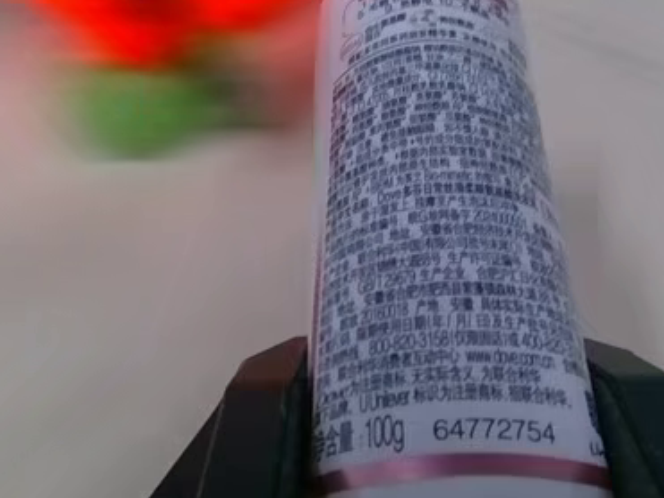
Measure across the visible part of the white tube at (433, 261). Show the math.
True span ≈ 2.8 cm
Opposite edges: (319, 261), (564, 261)
Span in pixels = 564 - 319 = 245 px
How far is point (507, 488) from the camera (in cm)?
6.2
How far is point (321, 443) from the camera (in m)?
0.069
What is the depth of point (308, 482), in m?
0.069
